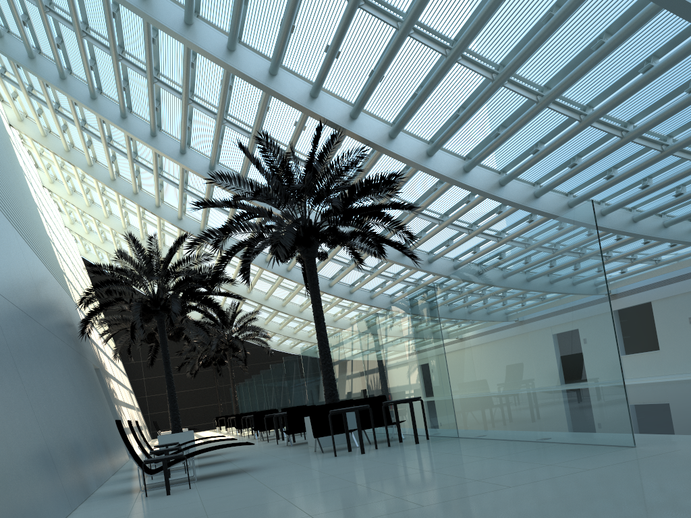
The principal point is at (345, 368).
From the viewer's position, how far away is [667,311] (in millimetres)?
19932

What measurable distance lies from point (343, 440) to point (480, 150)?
23.7 ft

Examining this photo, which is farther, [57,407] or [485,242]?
[485,242]

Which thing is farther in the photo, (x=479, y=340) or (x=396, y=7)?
(x=396, y=7)

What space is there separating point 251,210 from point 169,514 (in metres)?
7.80

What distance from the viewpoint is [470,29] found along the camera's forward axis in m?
9.57

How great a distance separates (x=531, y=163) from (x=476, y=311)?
569cm

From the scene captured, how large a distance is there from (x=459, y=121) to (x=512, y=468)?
8461 mm

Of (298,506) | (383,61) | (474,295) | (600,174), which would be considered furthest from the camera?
(600,174)

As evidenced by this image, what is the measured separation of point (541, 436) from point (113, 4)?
1313 centimetres

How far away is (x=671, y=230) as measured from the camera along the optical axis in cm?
1520

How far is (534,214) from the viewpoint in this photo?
15.9m

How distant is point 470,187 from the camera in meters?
13.7

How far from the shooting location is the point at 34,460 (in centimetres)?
688

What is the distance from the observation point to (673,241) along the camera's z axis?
50.4ft

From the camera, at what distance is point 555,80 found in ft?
34.9

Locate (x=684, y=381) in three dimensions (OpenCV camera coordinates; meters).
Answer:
(9.36, 0.36, 16.24)

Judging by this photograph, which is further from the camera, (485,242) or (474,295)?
(485,242)

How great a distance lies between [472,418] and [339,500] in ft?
13.9

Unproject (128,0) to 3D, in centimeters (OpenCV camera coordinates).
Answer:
(-434, -736, 1176)

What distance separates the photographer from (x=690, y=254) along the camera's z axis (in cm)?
1777

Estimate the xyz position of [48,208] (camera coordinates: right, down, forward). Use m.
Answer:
(-13.17, -7.09, 26.12)

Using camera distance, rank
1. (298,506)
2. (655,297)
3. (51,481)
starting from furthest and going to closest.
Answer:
(655,297) → (51,481) → (298,506)
